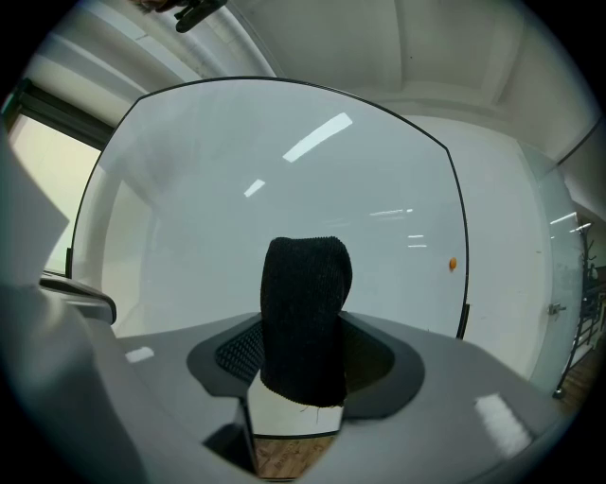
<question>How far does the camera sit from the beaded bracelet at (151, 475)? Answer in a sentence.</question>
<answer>I can't tell, because I don't see any beaded bracelet.</answer>
<question>For this image, determine the depth of the spot at (342, 148). Answer in a sentence.</question>
<answer>From the lens, the spot at (342, 148) is about 27.3 centimetres away.</answer>
